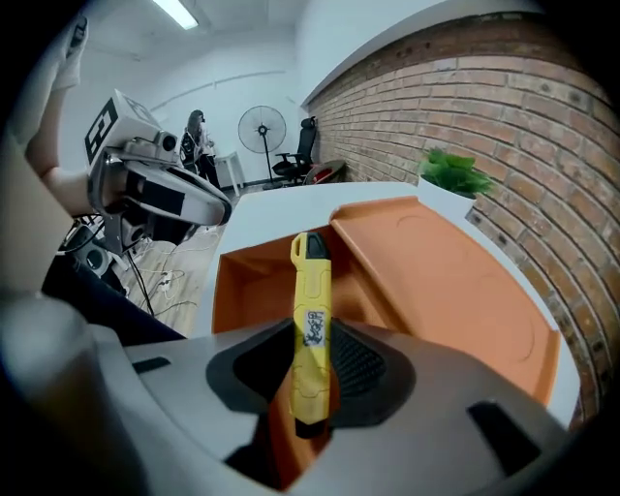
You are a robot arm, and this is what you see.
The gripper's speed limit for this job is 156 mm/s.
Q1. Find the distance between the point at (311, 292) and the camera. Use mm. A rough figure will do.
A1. Roughly 106 mm

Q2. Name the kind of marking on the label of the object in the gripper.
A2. A black-and-white printed code

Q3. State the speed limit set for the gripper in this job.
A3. The speed limit is 156 mm/s.

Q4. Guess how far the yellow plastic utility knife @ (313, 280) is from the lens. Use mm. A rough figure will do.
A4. Roughly 108 mm

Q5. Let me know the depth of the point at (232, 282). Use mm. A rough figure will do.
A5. Roughly 147 mm

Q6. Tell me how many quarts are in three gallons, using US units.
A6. 12 quarts

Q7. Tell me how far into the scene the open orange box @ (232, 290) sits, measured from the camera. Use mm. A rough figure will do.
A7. Roughly 144 mm

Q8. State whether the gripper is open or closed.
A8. The gripper is closed around an object.

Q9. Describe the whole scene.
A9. A gripper holds a yellow utility knife over an open orange box on a white table. A potted green plant stands near a brick wall on the right. In the background are a standing fan, a black office chair and a person, with another gripper device on the left.

